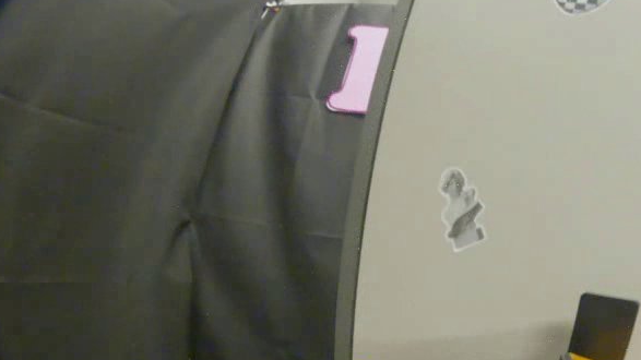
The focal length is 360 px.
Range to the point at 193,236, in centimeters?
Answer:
97.4cm or so.
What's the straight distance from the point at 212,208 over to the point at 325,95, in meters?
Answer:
I get 0.477m.
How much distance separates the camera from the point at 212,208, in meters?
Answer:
It's roughly 0.977m from the lens.
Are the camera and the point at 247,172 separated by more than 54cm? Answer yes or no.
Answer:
Yes.
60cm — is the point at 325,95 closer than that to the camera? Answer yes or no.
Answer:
No.
